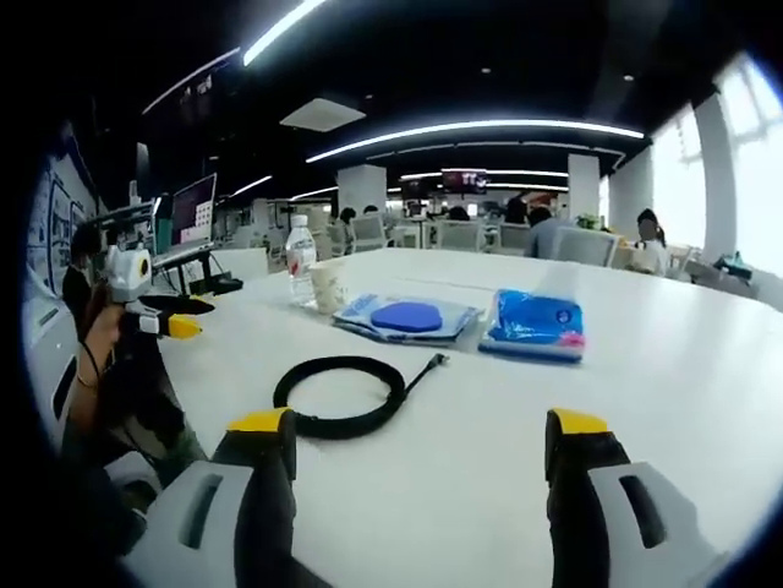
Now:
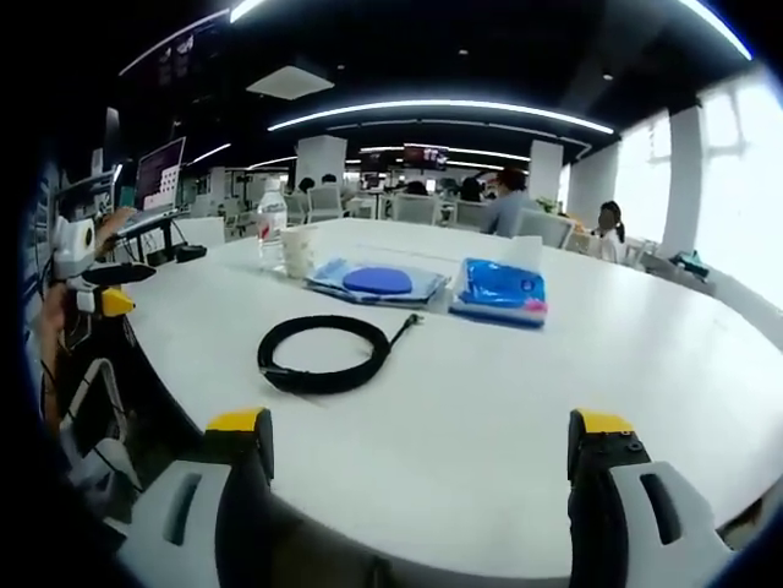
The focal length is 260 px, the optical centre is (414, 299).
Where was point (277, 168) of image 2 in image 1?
[319, 199]
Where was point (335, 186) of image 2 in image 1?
[378, 215]
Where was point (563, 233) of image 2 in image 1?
[606, 249]
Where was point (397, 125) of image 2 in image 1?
[432, 151]
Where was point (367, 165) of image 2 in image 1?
[408, 193]
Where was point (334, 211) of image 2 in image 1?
[378, 240]
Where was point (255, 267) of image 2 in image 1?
[286, 303]
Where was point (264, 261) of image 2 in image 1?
[296, 297]
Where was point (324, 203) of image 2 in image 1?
[367, 233]
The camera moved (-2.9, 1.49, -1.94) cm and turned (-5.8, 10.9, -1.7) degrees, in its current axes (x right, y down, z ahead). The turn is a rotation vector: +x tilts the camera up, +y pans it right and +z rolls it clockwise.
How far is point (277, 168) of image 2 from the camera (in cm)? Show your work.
Same point in image 1: (319, 199)
Lens distortion: too large to triangulate
Depth ≈ 495.3 cm
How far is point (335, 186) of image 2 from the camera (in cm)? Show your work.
Same point in image 1: (378, 215)
Lens distortion: too large to triangulate
Depth ≈ 304.9 cm
